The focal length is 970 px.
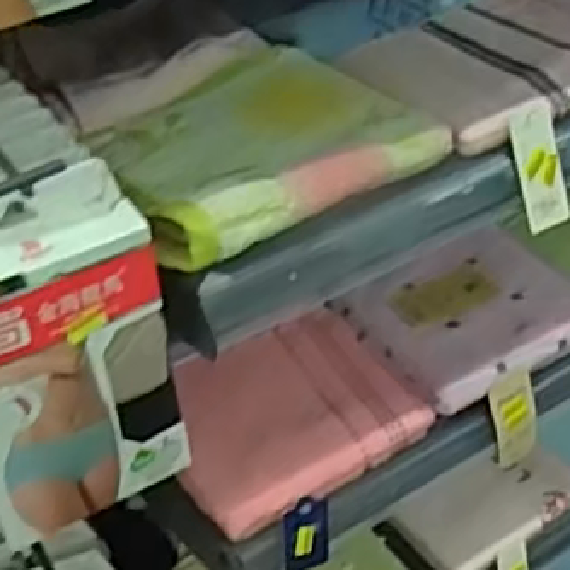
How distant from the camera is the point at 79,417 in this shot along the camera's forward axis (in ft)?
1.680

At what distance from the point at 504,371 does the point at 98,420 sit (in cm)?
38.0

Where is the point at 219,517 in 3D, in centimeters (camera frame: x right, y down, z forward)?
(-4.7, 16.6, 69.5)

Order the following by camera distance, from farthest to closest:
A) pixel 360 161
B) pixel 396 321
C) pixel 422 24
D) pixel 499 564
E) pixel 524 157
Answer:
pixel 499 564, pixel 396 321, pixel 422 24, pixel 524 157, pixel 360 161

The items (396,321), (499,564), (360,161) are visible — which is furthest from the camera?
(499,564)

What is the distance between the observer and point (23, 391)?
48.8cm

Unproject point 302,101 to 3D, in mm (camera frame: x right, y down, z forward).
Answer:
(12, -121, 634)

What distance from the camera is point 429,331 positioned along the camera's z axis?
823 mm

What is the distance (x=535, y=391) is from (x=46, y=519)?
43.4cm

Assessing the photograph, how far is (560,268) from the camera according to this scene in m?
0.872

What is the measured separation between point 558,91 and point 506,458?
323 mm

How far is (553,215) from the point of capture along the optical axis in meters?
0.653

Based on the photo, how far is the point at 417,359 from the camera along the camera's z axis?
0.792 meters

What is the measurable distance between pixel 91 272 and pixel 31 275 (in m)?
0.031

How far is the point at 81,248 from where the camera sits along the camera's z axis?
0.471m

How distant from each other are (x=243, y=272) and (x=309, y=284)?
4.9cm

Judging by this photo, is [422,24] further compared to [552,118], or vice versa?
[422,24]

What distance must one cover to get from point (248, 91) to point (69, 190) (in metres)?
0.209

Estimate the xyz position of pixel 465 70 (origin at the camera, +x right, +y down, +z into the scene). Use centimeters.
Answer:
(12.7, -15.1, 68.3)

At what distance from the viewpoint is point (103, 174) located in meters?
0.484

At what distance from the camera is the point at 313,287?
581mm

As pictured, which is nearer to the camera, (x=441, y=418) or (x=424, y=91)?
(x=424, y=91)

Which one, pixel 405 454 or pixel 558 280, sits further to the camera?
pixel 558 280
